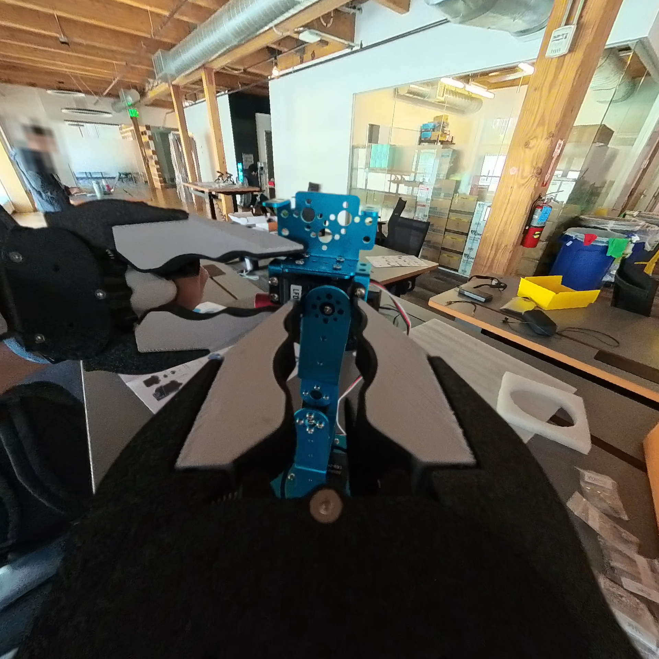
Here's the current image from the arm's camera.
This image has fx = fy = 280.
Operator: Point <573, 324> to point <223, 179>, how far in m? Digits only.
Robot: 4.94
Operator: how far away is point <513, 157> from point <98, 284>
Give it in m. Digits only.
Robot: 2.77
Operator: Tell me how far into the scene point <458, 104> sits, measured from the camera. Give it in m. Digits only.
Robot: 3.63
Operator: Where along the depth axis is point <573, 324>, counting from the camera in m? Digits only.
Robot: 1.28
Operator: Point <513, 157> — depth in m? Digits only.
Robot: 2.08
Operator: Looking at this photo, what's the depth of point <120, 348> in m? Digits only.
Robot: 0.16
